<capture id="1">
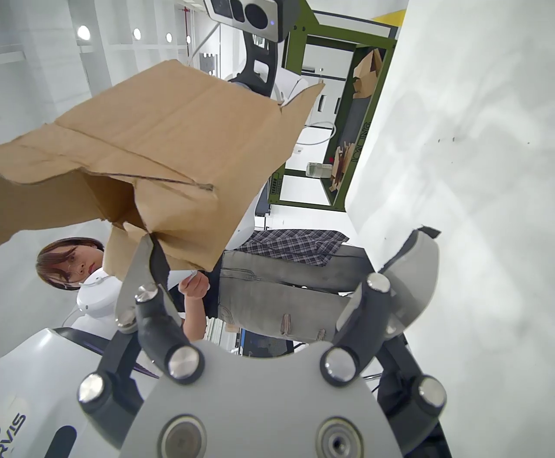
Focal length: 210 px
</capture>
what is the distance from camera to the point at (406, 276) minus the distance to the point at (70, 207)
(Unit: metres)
-0.038
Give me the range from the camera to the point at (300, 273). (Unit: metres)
0.679
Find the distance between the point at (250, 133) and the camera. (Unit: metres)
0.099
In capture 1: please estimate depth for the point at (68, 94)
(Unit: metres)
3.033
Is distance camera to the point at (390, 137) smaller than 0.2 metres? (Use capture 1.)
no
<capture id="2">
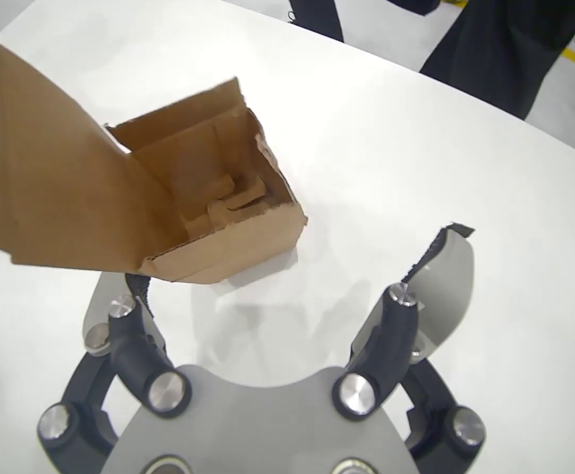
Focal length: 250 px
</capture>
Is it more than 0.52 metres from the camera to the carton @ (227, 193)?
no
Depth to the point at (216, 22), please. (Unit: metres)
0.275
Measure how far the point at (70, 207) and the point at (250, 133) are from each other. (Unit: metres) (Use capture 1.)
0.115
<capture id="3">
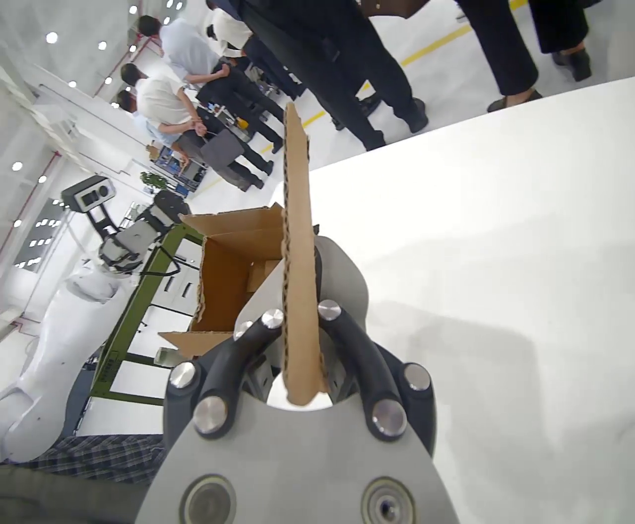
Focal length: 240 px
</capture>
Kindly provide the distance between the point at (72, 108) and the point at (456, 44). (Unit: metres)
5.602
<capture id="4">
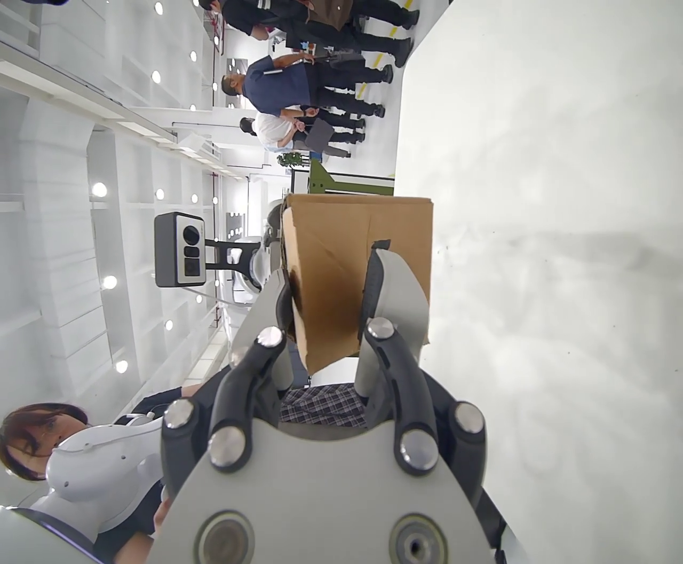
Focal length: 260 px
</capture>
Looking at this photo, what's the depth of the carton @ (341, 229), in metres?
0.121
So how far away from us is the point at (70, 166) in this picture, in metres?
3.315
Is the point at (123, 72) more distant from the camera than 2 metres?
yes
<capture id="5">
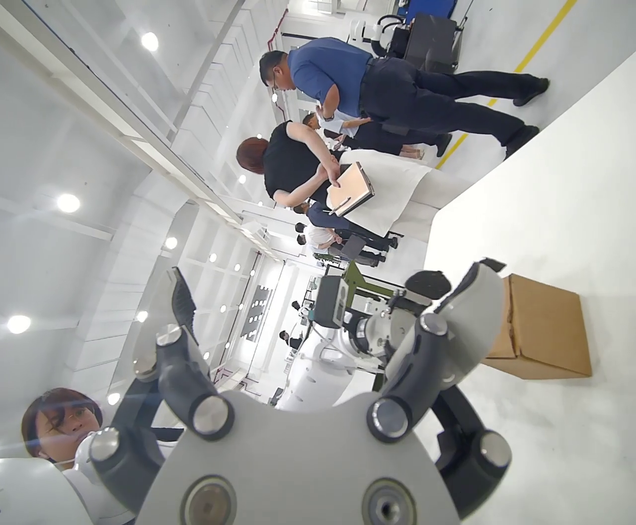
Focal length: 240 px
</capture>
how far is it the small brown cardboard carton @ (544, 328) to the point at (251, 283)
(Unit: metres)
6.815
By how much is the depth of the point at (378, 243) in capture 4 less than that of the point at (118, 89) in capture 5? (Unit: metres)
3.279
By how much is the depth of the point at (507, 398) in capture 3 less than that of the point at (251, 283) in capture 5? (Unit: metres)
6.484
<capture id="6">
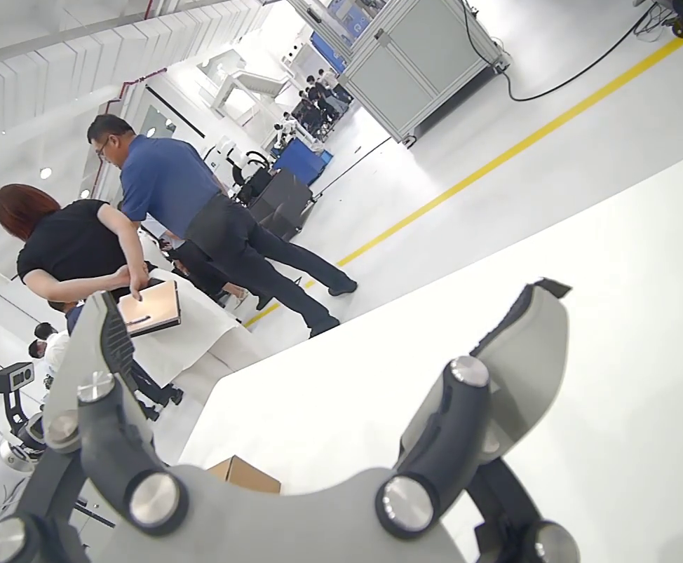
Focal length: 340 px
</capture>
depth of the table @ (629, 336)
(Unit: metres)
0.255
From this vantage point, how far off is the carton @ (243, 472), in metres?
0.406
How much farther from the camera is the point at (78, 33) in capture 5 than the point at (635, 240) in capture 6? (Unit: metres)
2.467
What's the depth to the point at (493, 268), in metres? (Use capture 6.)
0.404
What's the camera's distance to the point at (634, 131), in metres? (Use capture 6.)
1.212
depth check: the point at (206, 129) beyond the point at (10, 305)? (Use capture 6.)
yes
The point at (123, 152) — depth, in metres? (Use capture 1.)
0.077
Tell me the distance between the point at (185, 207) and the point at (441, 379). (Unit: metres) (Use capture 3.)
0.421
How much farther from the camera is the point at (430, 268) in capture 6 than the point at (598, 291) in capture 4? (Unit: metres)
1.479
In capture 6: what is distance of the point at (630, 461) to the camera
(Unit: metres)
0.211
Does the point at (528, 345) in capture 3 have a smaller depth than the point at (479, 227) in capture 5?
yes
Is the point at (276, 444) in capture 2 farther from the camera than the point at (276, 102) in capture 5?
no
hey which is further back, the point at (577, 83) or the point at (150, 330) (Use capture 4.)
point at (150, 330)
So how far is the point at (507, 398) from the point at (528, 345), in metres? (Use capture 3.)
0.044
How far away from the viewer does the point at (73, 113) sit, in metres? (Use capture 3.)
3.667
